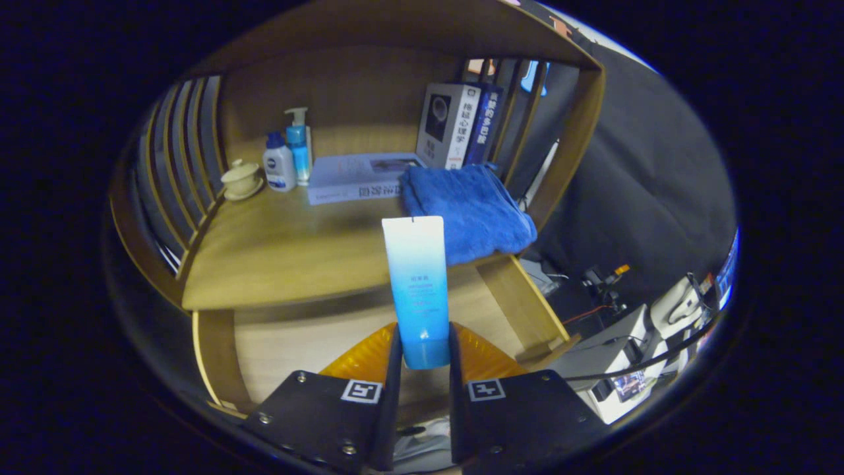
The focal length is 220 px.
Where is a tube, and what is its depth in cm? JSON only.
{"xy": [414, 239], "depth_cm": 12.1}
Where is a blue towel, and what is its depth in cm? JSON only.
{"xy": [461, 195], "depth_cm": 29.5}
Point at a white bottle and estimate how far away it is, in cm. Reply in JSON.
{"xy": [279, 167], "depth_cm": 28.7}
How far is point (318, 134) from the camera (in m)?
0.35
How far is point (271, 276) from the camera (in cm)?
20.9
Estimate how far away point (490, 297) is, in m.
0.39
